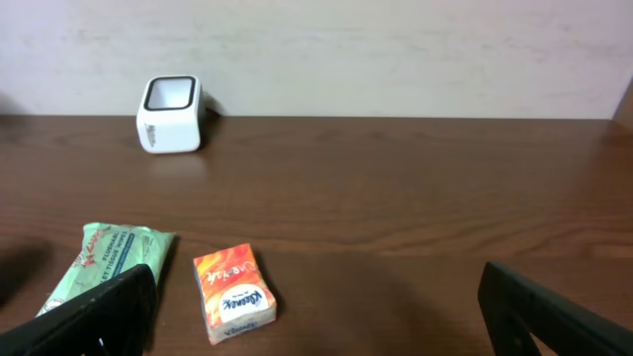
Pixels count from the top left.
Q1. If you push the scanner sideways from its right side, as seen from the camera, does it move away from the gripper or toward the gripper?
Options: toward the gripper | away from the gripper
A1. away from the gripper

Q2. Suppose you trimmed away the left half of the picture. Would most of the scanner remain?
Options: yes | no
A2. no

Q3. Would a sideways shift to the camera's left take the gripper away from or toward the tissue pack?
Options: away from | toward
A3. toward

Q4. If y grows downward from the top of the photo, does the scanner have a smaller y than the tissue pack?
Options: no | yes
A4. yes

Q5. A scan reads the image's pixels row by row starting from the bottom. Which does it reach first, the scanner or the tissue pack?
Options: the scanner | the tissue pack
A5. the tissue pack

